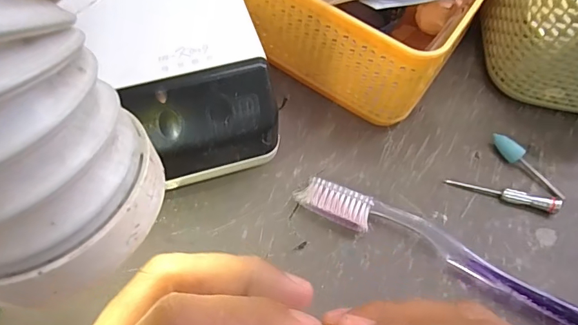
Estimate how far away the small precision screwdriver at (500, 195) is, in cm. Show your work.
Edges: (444, 183), (560, 208)
Real size across the line of sight ~ 6.5 cm
Apparent size = sqrt((560 - 444)**2 + (208 - 183)**2) = 119 px
Focal length ~ 440 px
Depth = focal length * real size / apparent size = 440 * 6.5 / 119 = 24.0 cm
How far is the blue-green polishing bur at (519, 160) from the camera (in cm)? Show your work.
Edges: (491, 141), (564, 195)
Real size across the line of sight ~ 5.1 cm
Apparent size = sqrt((564 - 491)**2 + (195 - 141)**2) = 91 px
Depth = focal length * real size / apparent size = 440 * 5.1 / 91 = 24.7 cm
